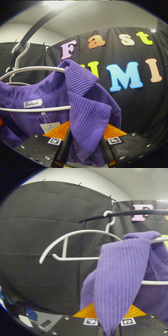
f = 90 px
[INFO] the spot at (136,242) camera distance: 7.3 cm
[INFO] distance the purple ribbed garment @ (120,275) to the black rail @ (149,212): 21.6 cm
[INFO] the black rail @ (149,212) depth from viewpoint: 14.8 cm
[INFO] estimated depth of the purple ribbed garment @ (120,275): 6.8 cm
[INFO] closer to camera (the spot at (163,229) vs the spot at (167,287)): the spot at (167,287)
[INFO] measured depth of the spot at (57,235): 83.7 cm
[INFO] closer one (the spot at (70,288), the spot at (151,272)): the spot at (151,272)
